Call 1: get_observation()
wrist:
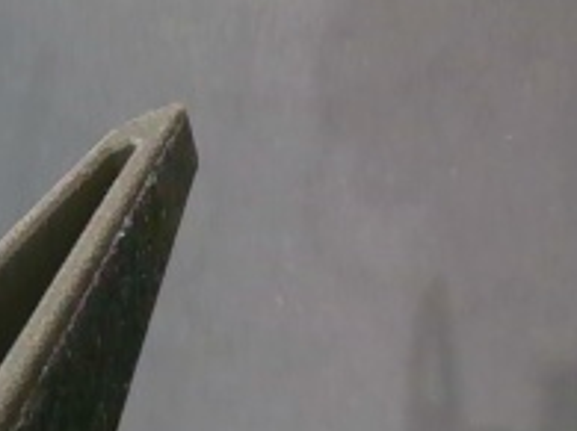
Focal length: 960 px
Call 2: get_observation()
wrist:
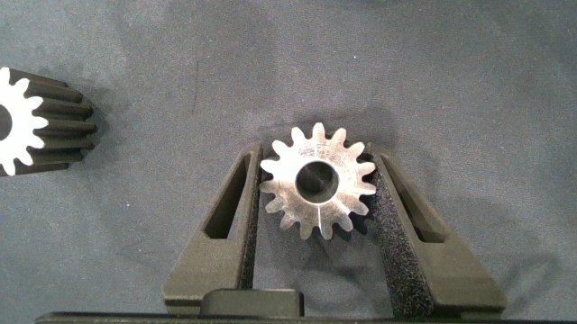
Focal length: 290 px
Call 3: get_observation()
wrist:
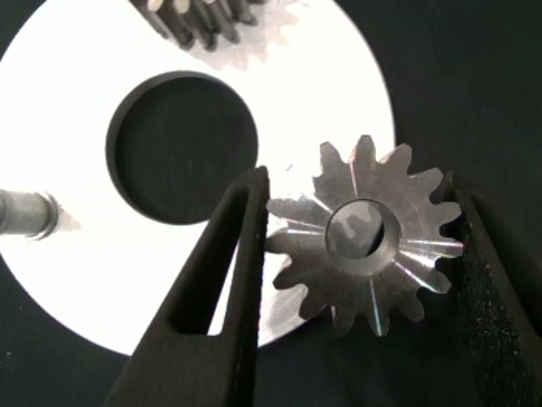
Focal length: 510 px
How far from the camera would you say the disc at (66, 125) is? Approximately 0.174 m.
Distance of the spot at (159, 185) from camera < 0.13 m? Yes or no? no
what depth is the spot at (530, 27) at Close to 0.166 m.
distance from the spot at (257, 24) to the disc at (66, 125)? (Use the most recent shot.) That's roughly 0.072 m.
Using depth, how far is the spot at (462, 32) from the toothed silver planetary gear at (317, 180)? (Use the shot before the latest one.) About 0.088 m apart.
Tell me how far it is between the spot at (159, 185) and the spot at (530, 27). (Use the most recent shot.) About 0.138 m, straight-line.
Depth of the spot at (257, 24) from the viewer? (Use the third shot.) 0.169 m, roughly.
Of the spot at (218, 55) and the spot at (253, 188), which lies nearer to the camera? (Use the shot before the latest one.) Pretty sure it's the spot at (253, 188).
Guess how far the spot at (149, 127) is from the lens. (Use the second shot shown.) About 0.131 m from the camera.
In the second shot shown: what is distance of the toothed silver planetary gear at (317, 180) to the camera The toothed silver planetary gear at (317, 180) sits about 0.122 m away.
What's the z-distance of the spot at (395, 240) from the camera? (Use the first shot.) Its depth is about 0.310 m.
